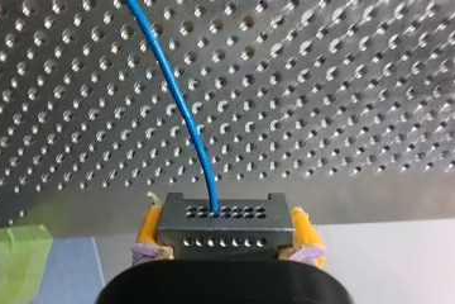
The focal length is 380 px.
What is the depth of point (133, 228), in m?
0.375
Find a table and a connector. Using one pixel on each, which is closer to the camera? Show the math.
Table: at (362, 95), depth ~ 28.6 cm
Connector: at (224, 219), depth ~ 12.0 cm
Compare the depths: 12.0 < 28.6
Closer to the camera: connector
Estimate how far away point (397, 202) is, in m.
0.351
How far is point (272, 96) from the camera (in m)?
0.285
